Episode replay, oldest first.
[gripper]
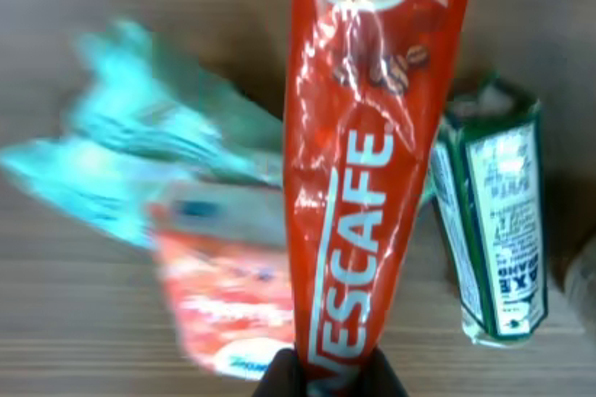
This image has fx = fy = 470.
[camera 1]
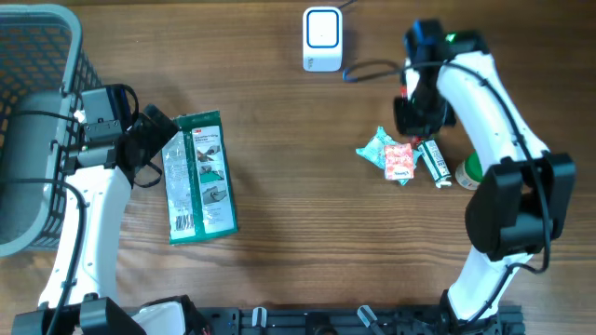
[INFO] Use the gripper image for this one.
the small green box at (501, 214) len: 10.5cm
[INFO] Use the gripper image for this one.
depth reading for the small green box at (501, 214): 15.9cm
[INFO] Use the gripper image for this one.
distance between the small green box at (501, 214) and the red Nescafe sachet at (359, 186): 10.9cm
